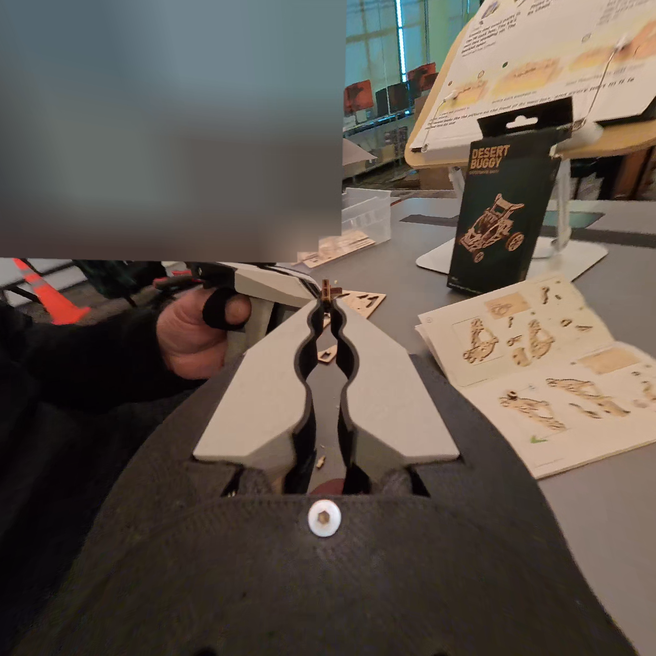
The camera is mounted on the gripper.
### Depth estimate for the surface at [403, 88], please. Tell me briefly.
Approximately 4905 mm.

### Depth estimate for the surface at [452, 444], please. Tell me briefly.
Approximately 66 mm.

### Depth estimate for the surface at [345, 346], please. Tell me briefly.
Approximately 102 mm.

### Depth estimate for the surface at [196, 299], please. Tell me briefly.
Approximately 214 mm.

